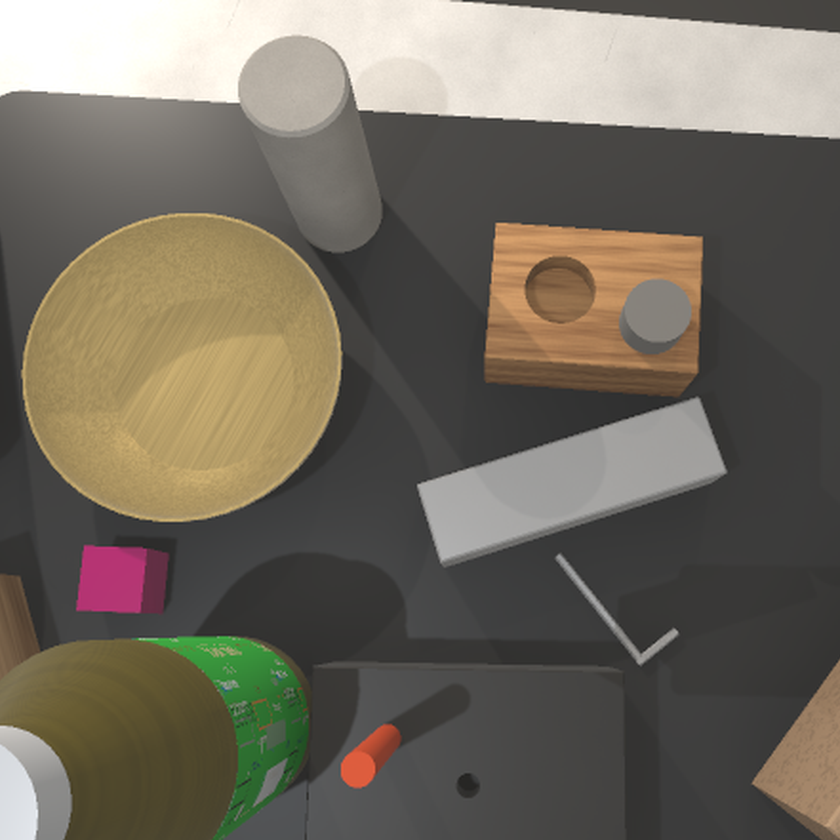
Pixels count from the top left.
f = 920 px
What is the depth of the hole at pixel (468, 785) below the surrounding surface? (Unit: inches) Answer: roughly 0.5 in
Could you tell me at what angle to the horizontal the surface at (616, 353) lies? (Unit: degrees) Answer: roughly 1 degree
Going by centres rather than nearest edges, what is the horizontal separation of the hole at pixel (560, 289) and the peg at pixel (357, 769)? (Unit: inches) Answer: roughly 6.4 in
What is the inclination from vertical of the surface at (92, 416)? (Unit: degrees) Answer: roughly 50 degrees
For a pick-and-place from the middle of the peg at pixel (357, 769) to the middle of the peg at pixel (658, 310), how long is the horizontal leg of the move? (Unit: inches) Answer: roughly 6.5 in
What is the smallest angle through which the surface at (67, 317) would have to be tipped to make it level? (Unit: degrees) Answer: roughly 58 degrees
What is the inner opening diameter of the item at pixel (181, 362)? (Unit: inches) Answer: roughly 4.4 in
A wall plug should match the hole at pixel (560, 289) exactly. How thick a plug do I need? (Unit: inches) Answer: roughly 1.0 in
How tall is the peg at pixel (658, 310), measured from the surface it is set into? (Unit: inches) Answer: roughly 0.5 in
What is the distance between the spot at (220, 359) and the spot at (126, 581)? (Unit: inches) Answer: roughly 3.6 in
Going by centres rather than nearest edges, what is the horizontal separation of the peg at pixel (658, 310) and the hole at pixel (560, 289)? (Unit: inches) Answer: roughly 1.3 in
